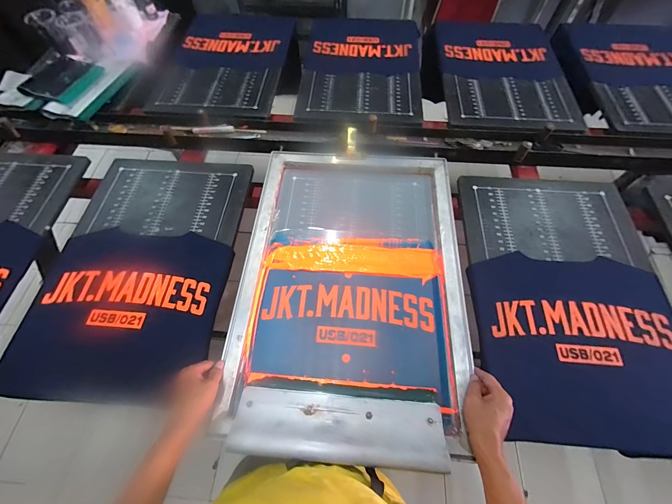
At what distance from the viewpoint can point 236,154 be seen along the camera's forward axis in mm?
813

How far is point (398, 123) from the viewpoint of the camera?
2.769ft

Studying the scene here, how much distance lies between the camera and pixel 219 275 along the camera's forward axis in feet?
2.156

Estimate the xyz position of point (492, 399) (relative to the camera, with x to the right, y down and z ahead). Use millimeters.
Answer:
(253, 238, 470)

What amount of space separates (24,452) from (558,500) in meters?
2.063

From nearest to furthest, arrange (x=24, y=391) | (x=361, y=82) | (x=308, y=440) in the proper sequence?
(x=308, y=440) < (x=24, y=391) < (x=361, y=82)

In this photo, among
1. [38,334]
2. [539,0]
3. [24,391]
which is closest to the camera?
[24,391]

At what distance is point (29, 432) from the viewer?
1.183m

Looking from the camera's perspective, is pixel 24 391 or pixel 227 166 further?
pixel 227 166

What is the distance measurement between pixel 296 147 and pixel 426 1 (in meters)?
1.890

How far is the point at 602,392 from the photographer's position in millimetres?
538

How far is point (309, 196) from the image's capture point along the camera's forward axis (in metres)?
0.752

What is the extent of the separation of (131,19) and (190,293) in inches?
43.81

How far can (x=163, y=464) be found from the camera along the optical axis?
15.80 inches

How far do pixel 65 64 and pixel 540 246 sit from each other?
1.445 meters

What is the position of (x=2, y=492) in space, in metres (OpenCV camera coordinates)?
(-1.265, 0.911, 1.104)

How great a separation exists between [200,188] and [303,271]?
363 mm

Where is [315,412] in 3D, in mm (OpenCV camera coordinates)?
(-36, 272, 494)

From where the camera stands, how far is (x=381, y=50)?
1019 mm

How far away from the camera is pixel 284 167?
2.551 feet

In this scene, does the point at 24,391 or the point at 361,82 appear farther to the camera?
the point at 361,82

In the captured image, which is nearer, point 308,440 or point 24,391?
point 308,440

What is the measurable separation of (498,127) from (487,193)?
224 mm
